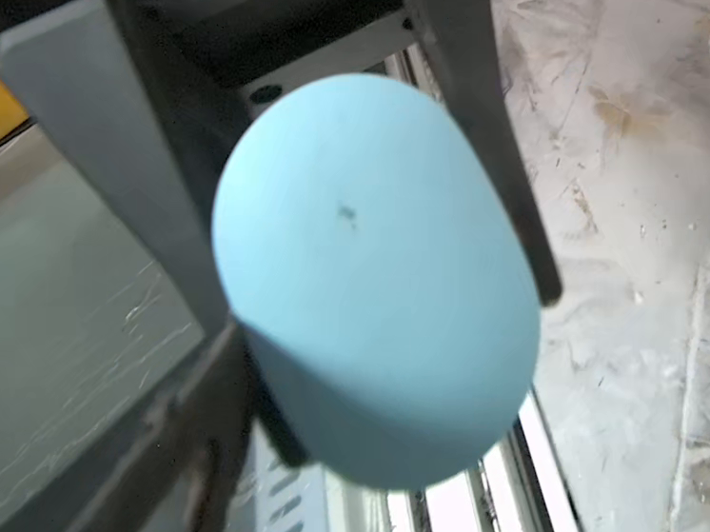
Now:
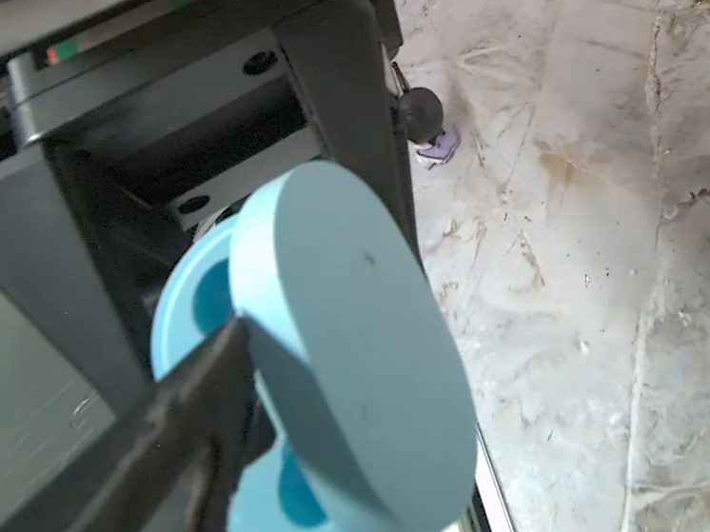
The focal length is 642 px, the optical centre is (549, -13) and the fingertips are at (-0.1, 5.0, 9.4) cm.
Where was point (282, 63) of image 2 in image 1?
out of view
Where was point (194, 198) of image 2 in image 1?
[266, 87]
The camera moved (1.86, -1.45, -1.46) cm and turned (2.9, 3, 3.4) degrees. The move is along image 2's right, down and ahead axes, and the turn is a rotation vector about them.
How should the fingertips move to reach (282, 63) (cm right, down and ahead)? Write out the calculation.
In image 1: out of view, so can't triangulate
Estimated depth ≈ 14.0 cm
Right of the camera = (x − centre x) × depth ÷ focal length = (282 − 549) × 14.0 ÷ 642 = -5.8 cm
Down from the camera = (y − centre y) × depth ÷ focal length = (63 − (-13)) × 14.0 ÷ 642 = 1.7 cm
From the fingertips = (right, down, depth) − fingertips = (-5.8, 1.7, 14.0) − (-0.1, 5.0, 9.4) = (-5.7, -3.3, 4.6) cm
Between the fingers? no
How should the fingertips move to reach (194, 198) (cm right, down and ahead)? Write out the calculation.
In image 1: (266, 87)
Lens distortion: small, but non-square pixels can throw off triangulation
Estimated depth ≈ 16.6 cm
Right of the camera ≈ -9.2 cm
Down from the camera ≈ 5.1 cm
From the fingertips = (right, down, depth) − fingertips = (-9.2, 5.1, 16.6) − (-0.1, 5.0, 9.4) = (-9.1, 0.1, 7.2) cm
Between the fingers? no
